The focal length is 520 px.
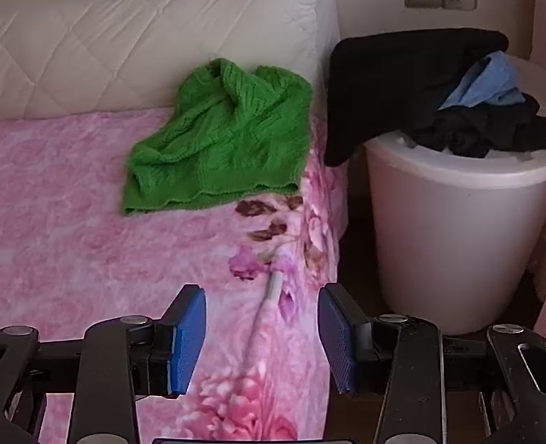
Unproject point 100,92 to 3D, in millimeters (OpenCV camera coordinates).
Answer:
(-381, -282, 1100)

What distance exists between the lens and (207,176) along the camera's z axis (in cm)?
88.8

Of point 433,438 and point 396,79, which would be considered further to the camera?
point 396,79

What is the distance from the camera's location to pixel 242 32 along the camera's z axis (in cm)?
102.0

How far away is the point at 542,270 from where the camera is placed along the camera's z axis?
116.0 cm

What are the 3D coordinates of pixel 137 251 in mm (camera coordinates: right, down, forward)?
(-211, 48, 809)

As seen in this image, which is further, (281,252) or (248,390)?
(281,252)

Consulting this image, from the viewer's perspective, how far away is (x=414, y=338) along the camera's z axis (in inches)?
3.71

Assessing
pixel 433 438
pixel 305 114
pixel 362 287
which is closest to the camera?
pixel 433 438

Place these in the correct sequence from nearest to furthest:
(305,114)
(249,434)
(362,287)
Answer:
1. (249,434)
2. (305,114)
3. (362,287)

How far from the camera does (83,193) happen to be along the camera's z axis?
3.070ft

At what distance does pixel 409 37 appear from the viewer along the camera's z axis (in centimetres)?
93.2

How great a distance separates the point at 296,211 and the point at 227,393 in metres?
0.326

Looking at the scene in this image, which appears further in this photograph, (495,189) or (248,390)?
(495,189)

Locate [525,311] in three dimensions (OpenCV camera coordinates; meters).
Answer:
(0.631, 0.234, 1.209)

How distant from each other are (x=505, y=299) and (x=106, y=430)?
4.202 ft

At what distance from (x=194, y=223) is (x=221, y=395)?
1.024ft

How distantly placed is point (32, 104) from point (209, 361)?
32.56 inches

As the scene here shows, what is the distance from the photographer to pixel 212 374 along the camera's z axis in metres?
0.632

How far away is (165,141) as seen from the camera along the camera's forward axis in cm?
96.6

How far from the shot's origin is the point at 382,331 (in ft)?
0.340

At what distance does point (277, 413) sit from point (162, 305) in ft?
0.713

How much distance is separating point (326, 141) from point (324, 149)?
1.8 cm
